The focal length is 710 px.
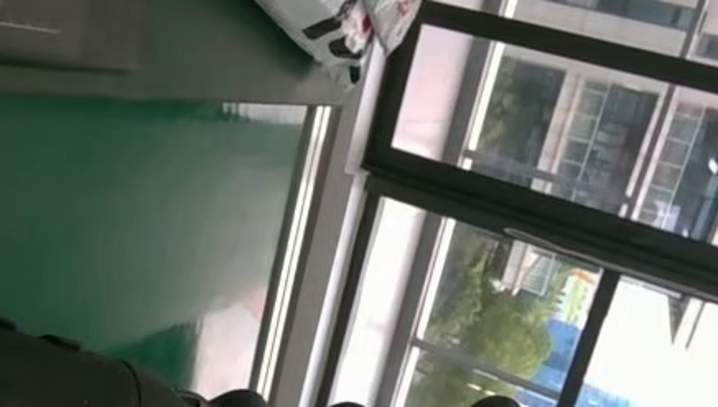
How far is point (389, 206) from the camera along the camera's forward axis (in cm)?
263.3

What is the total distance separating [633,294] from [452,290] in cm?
62.4

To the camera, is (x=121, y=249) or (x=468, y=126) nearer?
(x=121, y=249)

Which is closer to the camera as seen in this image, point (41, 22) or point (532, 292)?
point (41, 22)

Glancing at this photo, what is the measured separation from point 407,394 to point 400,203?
0.737 metres

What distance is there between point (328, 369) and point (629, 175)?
4.309ft

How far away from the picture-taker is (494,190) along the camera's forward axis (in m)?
2.468

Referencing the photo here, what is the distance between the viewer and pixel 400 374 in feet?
8.843

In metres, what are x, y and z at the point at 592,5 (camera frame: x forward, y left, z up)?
(2.369, -0.767, 0.650)

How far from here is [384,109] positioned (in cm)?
258.3

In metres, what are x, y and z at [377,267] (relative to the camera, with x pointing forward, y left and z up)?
(2.672, -0.070, -0.245)

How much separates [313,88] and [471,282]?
1988mm

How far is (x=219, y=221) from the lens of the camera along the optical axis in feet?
2.278

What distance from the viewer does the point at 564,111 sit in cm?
241.7

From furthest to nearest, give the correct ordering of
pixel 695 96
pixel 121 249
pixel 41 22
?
pixel 695 96
pixel 121 249
pixel 41 22

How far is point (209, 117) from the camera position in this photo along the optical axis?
61.6 cm

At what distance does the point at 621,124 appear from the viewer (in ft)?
7.742

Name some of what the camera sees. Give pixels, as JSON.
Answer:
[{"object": "green conveyor belt", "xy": [69, 231]}]
